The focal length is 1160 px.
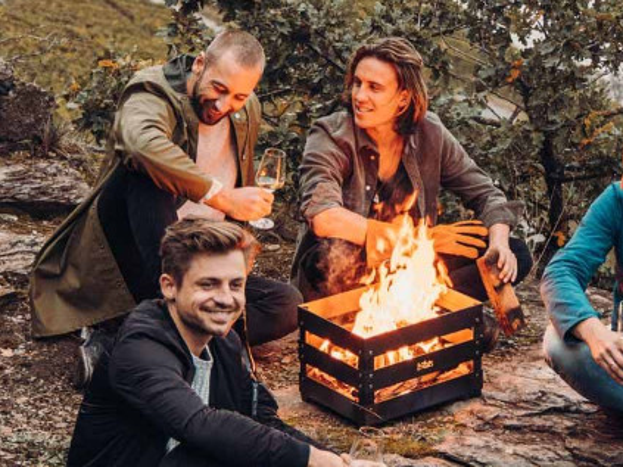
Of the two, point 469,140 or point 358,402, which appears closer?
point 358,402

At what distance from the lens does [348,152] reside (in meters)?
5.94

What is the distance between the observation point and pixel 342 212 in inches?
223

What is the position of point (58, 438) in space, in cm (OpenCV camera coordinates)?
(-114, 92, 535)

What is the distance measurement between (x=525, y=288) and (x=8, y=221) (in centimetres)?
344

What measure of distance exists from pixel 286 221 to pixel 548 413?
12.8 feet

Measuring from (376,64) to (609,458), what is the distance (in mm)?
2191

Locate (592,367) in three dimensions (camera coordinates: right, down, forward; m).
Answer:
(1.20, 0.57, 4.88)

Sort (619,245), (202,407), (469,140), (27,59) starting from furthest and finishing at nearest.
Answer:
(27,59) > (469,140) > (619,245) > (202,407)

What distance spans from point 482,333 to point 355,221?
837mm

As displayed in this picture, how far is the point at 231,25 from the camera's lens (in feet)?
27.3

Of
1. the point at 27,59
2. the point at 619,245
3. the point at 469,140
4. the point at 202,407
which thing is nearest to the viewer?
the point at 202,407

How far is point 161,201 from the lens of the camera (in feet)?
17.9

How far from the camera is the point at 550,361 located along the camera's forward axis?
16.9 feet

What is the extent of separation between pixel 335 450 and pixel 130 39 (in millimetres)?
17839

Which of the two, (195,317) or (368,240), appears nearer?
(195,317)

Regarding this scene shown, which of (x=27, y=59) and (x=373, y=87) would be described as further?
(x=27, y=59)

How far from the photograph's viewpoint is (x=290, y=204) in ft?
28.2

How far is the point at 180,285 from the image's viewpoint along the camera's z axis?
3.99 meters

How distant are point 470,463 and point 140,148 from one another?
2001mm

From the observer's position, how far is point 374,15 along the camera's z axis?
819cm

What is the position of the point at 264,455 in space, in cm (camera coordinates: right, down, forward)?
(-15, 72, 376)

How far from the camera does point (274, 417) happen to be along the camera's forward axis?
4.37m
